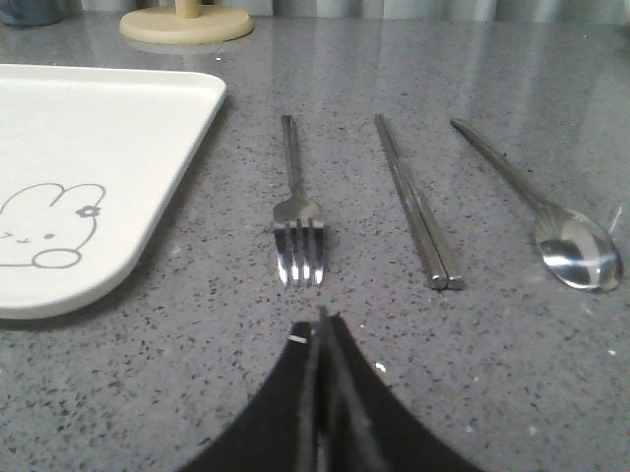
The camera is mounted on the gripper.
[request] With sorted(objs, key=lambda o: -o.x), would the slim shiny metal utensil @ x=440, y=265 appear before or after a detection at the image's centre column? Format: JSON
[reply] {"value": "before"}
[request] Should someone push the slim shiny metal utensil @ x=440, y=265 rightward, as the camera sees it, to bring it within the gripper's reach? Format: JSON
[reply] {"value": "no"}
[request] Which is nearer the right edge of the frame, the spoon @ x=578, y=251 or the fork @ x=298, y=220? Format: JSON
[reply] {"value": "the spoon"}
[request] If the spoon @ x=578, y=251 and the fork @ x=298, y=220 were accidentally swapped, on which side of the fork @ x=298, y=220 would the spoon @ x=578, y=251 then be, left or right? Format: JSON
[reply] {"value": "left"}
